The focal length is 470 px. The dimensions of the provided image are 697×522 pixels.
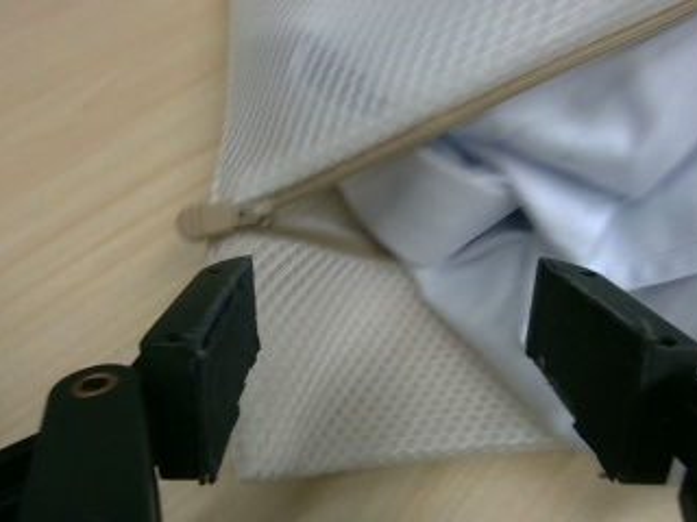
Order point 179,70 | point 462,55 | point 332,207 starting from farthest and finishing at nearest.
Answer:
point 179,70, point 332,207, point 462,55

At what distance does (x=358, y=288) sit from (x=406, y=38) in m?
0.080

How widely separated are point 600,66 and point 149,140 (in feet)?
0.536

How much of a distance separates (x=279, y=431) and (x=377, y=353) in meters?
0.038

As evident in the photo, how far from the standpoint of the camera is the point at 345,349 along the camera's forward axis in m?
0.148

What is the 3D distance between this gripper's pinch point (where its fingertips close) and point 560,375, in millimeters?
41

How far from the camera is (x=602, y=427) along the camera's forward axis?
0.077m

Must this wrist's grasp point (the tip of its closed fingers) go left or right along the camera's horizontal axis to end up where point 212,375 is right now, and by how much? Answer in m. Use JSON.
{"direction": "left", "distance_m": 0.032}

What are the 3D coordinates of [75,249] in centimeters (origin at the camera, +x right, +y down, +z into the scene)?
(-9.8, -0.4, 17.0)

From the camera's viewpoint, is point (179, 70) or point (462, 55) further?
point (179, 70)

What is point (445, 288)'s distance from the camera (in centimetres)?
16.0

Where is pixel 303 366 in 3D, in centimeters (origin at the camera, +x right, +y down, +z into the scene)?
(-1.3, 3.2, 14.3)

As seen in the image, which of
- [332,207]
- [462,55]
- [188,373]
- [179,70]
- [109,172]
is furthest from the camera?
[179,70]

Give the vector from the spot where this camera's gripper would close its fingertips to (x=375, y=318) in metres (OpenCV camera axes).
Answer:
(-0.002, 0.011, 0.043)

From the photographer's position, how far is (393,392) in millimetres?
147

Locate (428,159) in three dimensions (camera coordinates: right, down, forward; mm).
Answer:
(24, -31, 144)

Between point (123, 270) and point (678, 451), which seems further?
point (123, 270)

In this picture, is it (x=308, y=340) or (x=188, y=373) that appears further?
(x=308, y=340)

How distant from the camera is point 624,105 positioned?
13.6 cm

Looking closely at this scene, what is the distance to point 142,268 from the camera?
16.7 centimetres

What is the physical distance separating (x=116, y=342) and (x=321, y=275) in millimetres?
71

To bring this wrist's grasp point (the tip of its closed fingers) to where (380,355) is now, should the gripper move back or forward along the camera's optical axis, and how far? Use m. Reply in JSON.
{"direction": "forward", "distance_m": 0.038}

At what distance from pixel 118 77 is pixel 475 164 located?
16.1 cm

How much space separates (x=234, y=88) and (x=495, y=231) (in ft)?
0.375

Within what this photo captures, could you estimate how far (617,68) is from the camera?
0.126 meters

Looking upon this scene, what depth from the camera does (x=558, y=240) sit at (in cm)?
14.2

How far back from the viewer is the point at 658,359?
0.068 meters
